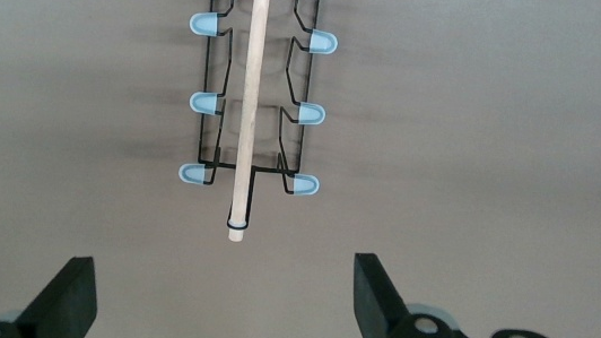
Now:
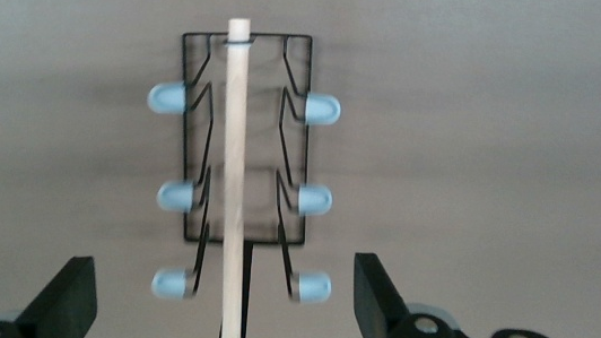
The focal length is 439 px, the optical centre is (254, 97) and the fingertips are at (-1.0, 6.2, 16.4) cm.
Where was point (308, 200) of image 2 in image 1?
[307, 113]
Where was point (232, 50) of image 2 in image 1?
out of view
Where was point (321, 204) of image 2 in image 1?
[316, 117]
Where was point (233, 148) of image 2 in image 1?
[253, 63]
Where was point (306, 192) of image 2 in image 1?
[306, 107]
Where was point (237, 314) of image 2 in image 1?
[244, 198]
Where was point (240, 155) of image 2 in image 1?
[257, 70]
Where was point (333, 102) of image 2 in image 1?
[333, 38]
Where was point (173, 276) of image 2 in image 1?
[195, 168]
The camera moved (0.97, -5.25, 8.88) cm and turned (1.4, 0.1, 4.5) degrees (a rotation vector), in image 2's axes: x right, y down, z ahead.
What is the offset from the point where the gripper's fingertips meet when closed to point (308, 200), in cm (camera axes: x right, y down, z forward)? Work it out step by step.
Same point in image 1: (307, 113)
Lens distortion: small
With the camera's turn undone = (307, 113) rotated by (-1.4, -0.1, -4.5) degrees = (308, 120)
Shift in y = 120 − 200 = -80 px
Pixels from centre = 120 − 97 = 23 px
Depth = (focal length × move down − pixels from centre × move ahead) ÷ shift = (439 × (-5.25) − 23 × 8.88) ÷ (-80) = (-2304.75 − 204.24) ÷ (-80) = -2508.99 ÷ (-80) = 31.4 cm
Right of the camera = (x − centre x) × depth ÷ focal length = (308 − 254) × 31.4 ÷ 439 = 3.9 cm
Down from the camera = (y − centre y) × depth ÷ focal length = (200 − 97) × 31.4 ÷ 439 = 7.4 cm
Offset = (right, down, depth) − fingertips = (3.9, 7.4, 31.4) − (-1.0, 6.2, 16.4) = (4.9, 1.2, 15.0) cm
If I closed now, would that point be between the fingertips? no
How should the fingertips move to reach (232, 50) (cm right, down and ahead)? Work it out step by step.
Same point in image 1: out of view, so can't triangulate
Estimated depth ≈ 26.7 cm
Right of the camera = (x − centre x) × depth ÷ focal length = (232 − 254) × 26.7 ÷ 439 = -1.3 cm
Down from the camera = (y − centre y) × depth ÷ focal length = (50 − 97) × 26.7 ÷ 439 = -2.9 cm
Offset = (right, down, depth) − fingertips = (-1.3, -2.9, 26.7) − (-1.0, 6.2, 16.4) = (-0.3, -9.1, 10.3) cm
If I closed now, would that point be between the fingertips? no
